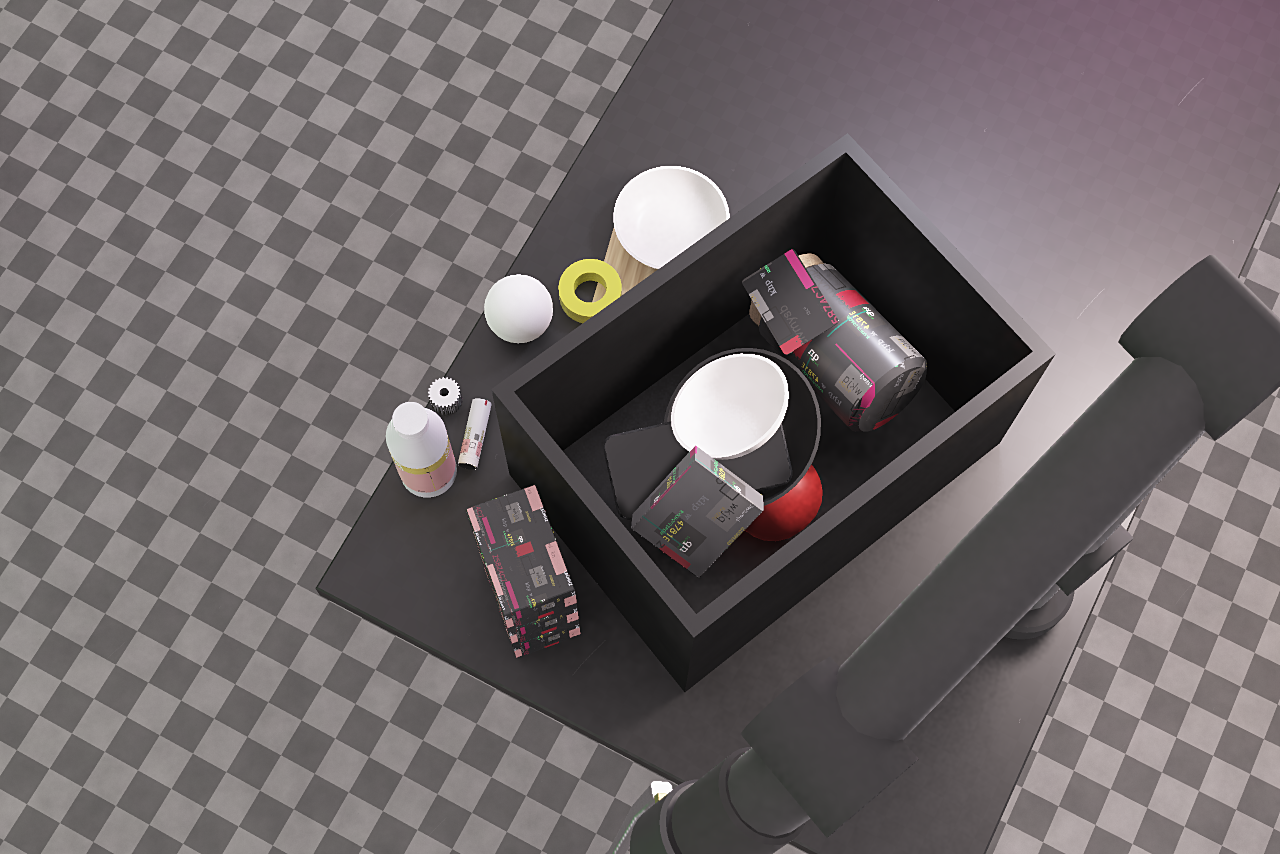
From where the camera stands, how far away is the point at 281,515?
244.0 centimetres

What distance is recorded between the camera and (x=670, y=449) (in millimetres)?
1433

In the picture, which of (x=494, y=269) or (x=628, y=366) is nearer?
(x=628, y=366)

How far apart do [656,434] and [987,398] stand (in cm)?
27.9

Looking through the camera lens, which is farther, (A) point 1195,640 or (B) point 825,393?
(A) point 1195,640

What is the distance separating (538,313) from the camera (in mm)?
1561

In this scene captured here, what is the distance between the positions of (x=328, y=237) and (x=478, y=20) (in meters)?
0.448

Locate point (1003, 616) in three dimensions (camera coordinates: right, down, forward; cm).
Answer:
(20.0, 10.4, 92.3)

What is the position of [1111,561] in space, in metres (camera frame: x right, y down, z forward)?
(0.432, 0.123, 1.539)

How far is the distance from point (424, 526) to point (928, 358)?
0.491 metres

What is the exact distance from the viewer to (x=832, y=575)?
153.1 centimetres

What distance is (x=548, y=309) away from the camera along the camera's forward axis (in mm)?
1572

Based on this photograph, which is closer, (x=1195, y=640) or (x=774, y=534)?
(x=774, y=534)

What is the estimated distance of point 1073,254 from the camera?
1.645m

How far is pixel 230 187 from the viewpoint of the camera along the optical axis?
8.599 feet

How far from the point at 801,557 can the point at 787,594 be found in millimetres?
116

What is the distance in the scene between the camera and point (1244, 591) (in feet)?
7.906
